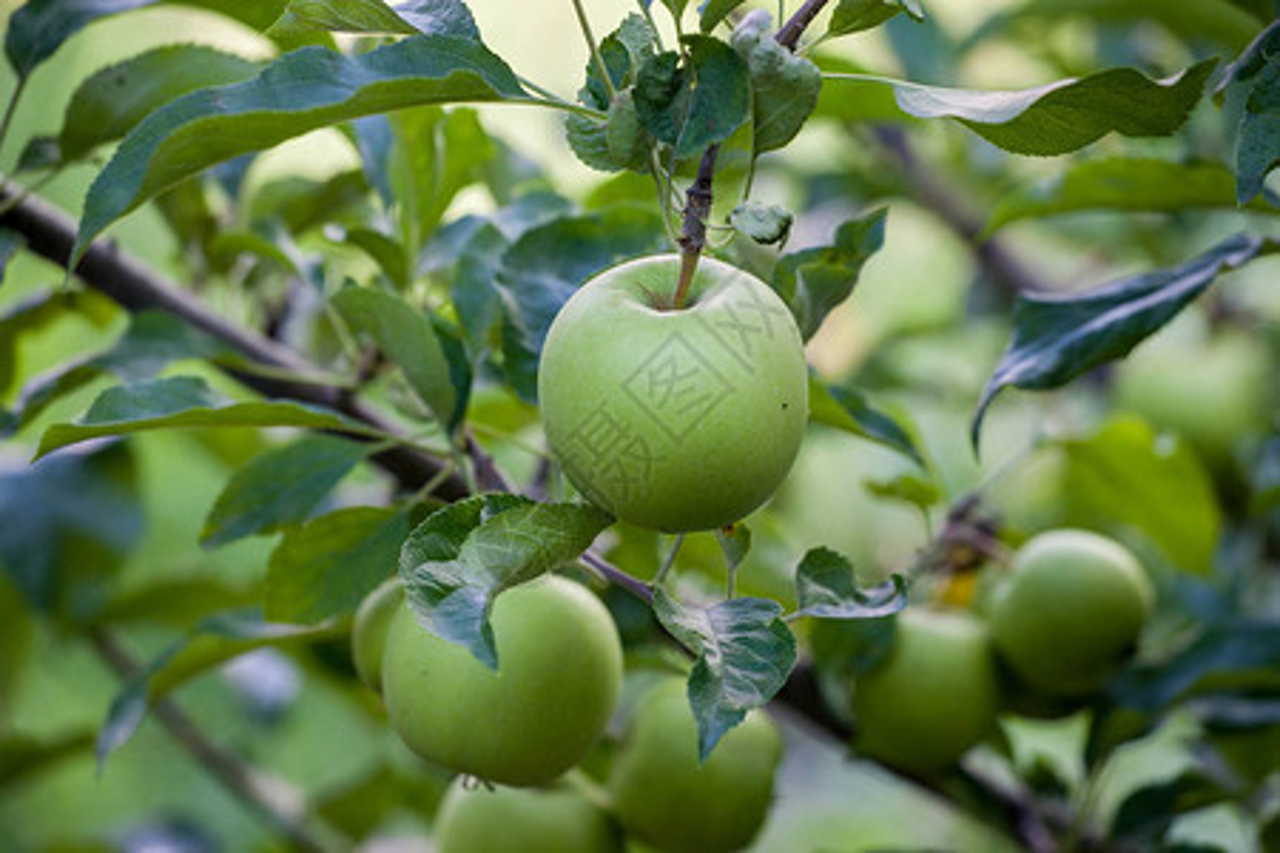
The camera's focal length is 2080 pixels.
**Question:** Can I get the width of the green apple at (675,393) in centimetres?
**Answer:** 7.0

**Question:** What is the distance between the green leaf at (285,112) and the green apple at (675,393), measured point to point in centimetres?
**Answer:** 12.5

